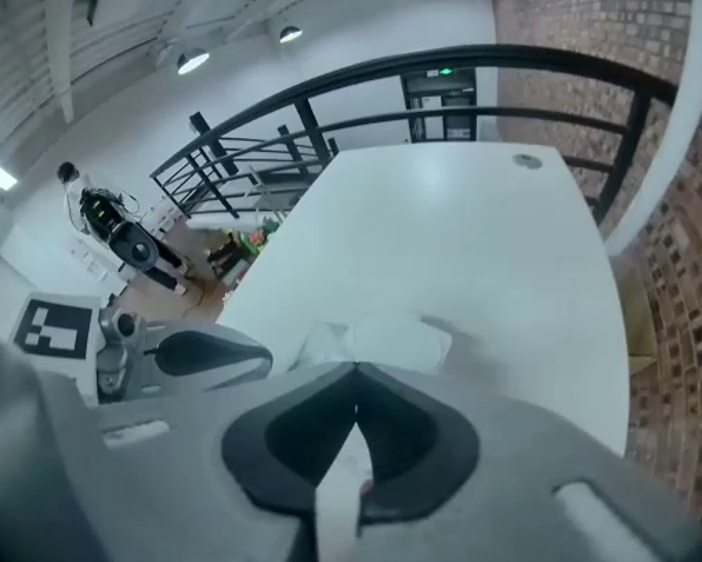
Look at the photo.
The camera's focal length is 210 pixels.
Check if pixel column 377, row 189 is closer to camera than pixel column 397, row 264.
Answer:
No.
Given pixel column 348, row 314 and pixel column 288, row 247, return the one closer to the camera. Reply in plain English.
Answer:
Pixel column 348, row 314 is nearer the lens.
How far from the camera would you say pixel column 293, row 272 is? A rough figure will do. Reply in plain English.
Answer:
Maybe 36 cm.
Distance of pixel column 496, row 174 from camera < 20 cm?
Answer:
No.
How far off is pixel column 412, row 249 from whoever took this picture? A rough figure will do. Reply in plain English.
Answer:
About 30 cm from the camera.
